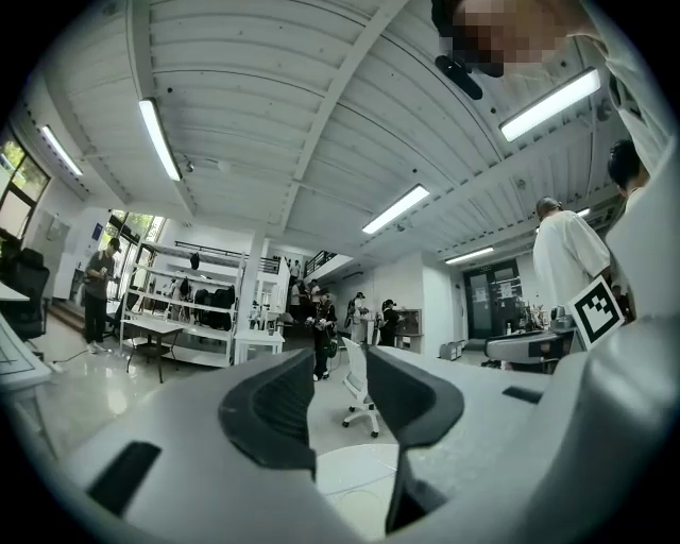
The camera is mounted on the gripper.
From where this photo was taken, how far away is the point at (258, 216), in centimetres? Roughly 299.6cm.
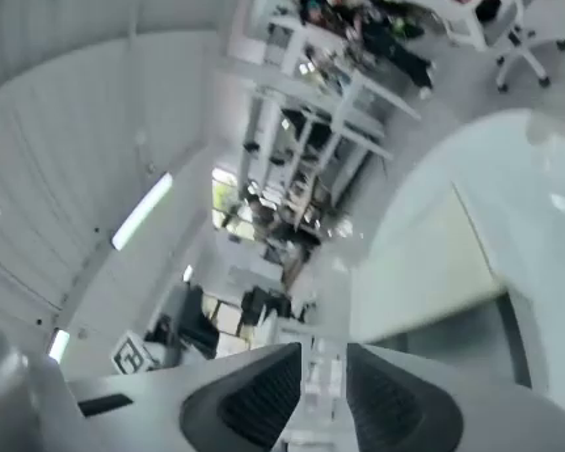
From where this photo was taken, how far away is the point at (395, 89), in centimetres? Roughly 238.3cm.
